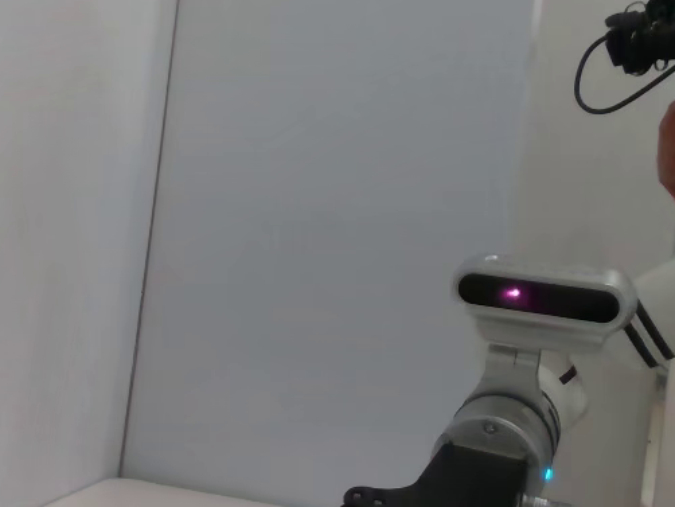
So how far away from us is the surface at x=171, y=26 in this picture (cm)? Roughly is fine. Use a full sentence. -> The surface at x=171, y=26 lies at roughly 90 cm from the camera.
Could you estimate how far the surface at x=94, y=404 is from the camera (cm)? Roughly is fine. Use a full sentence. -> Relative to the camera, the surface at x=94, y=404 sits at a depth of 82 cm.
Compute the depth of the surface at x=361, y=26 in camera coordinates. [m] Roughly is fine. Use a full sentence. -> The surface at x=361, y=26 appears at a camera distance of 0.86 m.
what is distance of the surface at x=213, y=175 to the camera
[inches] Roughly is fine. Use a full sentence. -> Measured from the camera, the surface at x=213, y=175 is 35 in away.
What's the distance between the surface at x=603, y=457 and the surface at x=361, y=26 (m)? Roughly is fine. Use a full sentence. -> The distance of the surface at x=603, y=457 from the surface at x=361, y=26 is about 1.20 m.
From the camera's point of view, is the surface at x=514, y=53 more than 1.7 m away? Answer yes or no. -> No
